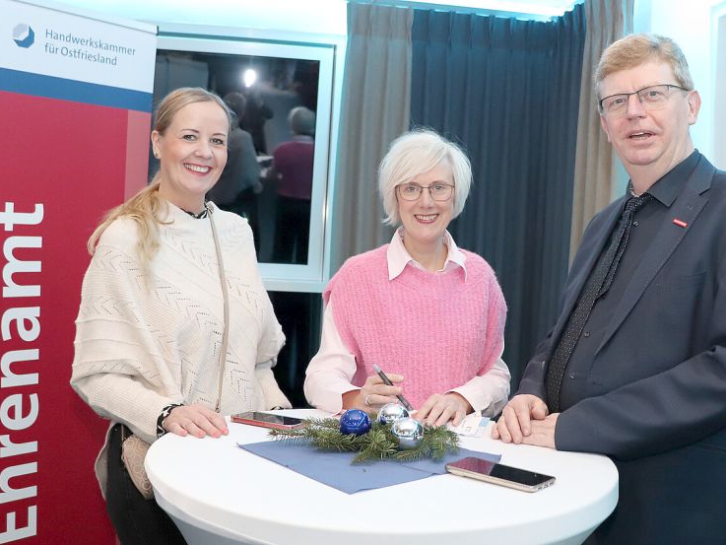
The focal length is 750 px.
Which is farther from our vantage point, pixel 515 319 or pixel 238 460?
pixel 515 319

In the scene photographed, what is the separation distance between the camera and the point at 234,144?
4123mm

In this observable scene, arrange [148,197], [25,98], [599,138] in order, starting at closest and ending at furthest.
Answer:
[148,197], [25,98], [599,138]

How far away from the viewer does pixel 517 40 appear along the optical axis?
397cm

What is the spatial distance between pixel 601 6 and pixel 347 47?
1269mm

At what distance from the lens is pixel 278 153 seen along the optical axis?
4179 mm

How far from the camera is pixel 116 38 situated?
267 centimetres

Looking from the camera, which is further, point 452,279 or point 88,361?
point 452,279

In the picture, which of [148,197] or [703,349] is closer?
[703,349]

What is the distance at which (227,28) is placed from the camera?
4.03 meters

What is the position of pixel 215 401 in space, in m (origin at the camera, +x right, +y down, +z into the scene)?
(-0.37, 0.32, 1.89)

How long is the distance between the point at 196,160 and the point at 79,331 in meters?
0.53

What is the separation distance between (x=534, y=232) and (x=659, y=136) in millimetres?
2538

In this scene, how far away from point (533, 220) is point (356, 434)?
2927mm

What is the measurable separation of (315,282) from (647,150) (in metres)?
2.77

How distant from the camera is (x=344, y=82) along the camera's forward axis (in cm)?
390

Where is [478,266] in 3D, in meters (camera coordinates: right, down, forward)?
(0.34, -0.02, 2.19)

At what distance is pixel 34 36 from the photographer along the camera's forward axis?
8.15 ft

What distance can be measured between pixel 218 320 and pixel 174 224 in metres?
0.28

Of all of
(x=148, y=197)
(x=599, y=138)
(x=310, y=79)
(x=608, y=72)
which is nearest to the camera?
(x=608, y=72)

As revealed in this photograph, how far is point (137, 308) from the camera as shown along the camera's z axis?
70.4 inches

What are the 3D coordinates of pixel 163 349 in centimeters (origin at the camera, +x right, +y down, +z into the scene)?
(-48, 18, 181)

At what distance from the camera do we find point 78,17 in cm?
257
